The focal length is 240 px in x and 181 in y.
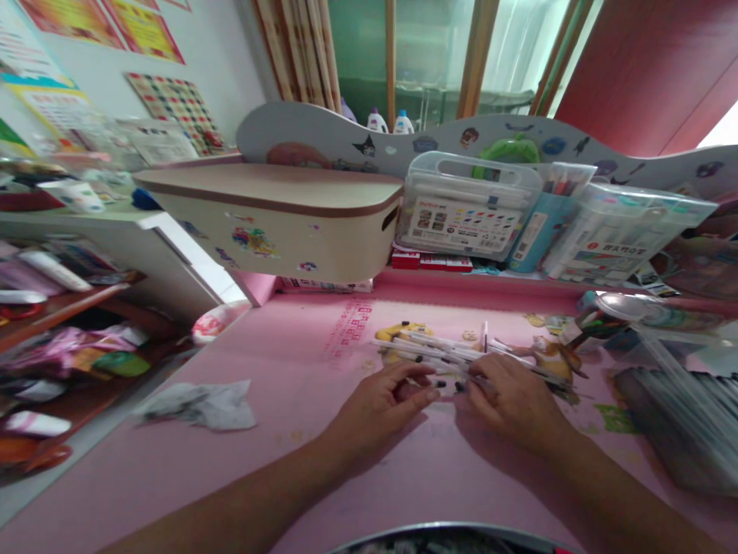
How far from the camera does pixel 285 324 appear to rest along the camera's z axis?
0.457m

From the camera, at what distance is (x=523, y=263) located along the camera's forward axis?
30.9 centimetres

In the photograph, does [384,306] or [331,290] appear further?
[331,290]

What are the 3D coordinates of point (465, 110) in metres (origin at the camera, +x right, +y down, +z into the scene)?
(0.750, -1.765, 1.732)

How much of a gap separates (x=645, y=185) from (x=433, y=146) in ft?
0.981

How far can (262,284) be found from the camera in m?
0.484

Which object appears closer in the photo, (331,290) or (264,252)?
(264,252)

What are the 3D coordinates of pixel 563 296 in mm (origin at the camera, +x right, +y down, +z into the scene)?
(429, 61, 447)

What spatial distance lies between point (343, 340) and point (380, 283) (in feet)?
0.594

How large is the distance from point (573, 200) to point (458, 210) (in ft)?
0.444

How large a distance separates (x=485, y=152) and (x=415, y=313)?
357mm

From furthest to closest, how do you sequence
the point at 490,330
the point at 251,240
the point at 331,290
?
1. the point at 331,290
2. the point at 490,330
3. the point at 251,240

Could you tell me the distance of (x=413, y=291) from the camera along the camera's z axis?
50.5cm

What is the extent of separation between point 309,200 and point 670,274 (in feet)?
1.559

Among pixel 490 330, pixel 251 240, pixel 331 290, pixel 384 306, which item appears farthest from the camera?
pixel 331 290

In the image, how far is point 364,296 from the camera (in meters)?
0.505

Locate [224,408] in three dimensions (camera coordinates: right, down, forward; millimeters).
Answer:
(-157, 200, 326)

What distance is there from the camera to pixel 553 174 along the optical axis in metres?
0.227

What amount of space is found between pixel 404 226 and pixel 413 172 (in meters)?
0.088

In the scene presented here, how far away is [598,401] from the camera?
26.7 centimetres

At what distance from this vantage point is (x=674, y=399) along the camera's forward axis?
0.664ft

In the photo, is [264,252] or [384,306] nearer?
[264,252]

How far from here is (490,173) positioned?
0.297 meters
